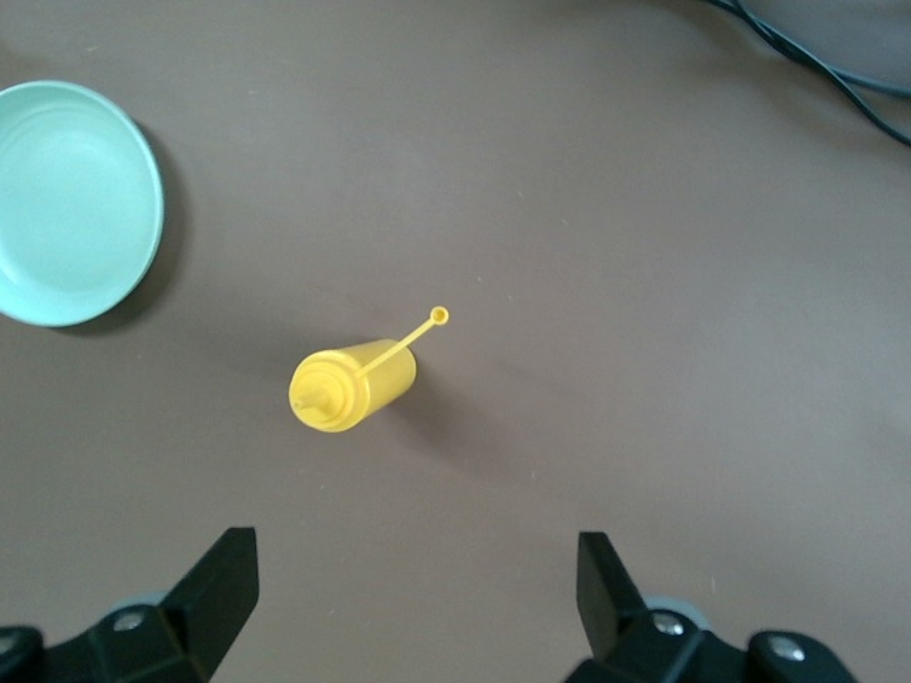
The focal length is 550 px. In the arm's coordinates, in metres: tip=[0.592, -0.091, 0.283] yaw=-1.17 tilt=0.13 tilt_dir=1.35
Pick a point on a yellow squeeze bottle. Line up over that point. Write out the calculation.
Yellow squeeze bottle: at (339, 384)
Where the gripper would land: (480, 404)
Offset right in the picture ≈ -0.067 m
Offset up in the picture ≈ 0.033 m
Picture right, in the arm's axes = (cos(yaw), sin(yaw)) = (cos(-1.17), sin(-1.17)) = (0.390, -0.921)
Picture up, in the arm's axes = (-sin(yaw), cos(yaw)) = (0.921, 0.390)
Move = offset right × picture right + offset up × picture up = -0.067 × (0.390, -0.921) + 0.033 × (0.921, 0.390) = (0.004, 0.075) m
Goal = tip + move = (0.592, -0.091) + (0.004, 0.075) = (0.596, -0.016) m
Distance to move = √(0.004² + 0.075²) = 0.075 m
Lined up to begin with (within 0.02 m)? 0.075 ≥ 0.02, so no
